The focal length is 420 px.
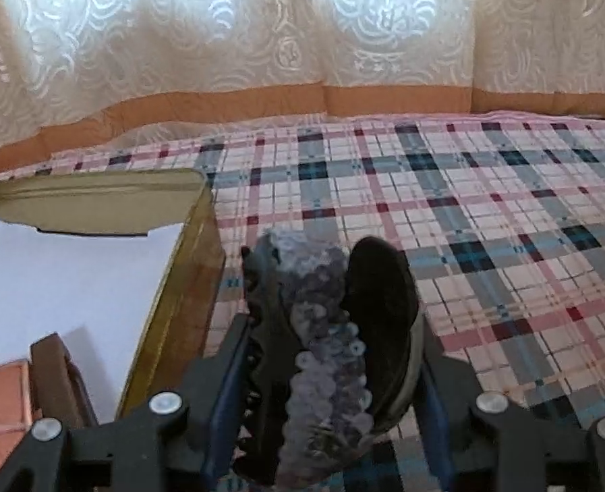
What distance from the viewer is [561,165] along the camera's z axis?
29.3 centimetres

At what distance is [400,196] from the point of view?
0.27 meters

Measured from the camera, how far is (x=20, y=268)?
0.22 meters

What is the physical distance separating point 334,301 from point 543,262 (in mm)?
172

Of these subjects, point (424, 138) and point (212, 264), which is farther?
point (424, 138)

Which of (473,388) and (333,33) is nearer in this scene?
(473,388)

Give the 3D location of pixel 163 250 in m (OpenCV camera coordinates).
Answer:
(-0.079, 0.003, 0.226)

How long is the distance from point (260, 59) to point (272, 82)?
0.080 ft

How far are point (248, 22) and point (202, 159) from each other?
119mm

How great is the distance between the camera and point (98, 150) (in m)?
0.35

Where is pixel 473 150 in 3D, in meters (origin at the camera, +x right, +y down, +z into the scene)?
(0.142, -0.078, 0.315)

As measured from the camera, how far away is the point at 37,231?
0.24 metres

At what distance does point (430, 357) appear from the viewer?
0.295ft

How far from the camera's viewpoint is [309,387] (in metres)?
0.09

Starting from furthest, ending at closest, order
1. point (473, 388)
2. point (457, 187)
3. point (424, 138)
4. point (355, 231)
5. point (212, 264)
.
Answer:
1. point (424, 138)
2. point (457, 187)
3. point (355, 231)
4. point (212, 264)
5. point (473, 388)

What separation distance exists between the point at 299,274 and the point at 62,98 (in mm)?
337

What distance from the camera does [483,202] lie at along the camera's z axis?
0.850 ft

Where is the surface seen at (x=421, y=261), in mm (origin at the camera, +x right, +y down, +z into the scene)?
(66, 9, 222)

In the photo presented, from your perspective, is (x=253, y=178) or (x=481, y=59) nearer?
(x=253, y=178)

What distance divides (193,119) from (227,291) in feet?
0.71

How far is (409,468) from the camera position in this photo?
0.446 feet

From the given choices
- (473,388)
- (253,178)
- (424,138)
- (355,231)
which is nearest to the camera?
(473,388)

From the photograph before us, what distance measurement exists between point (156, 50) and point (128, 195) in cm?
17.6
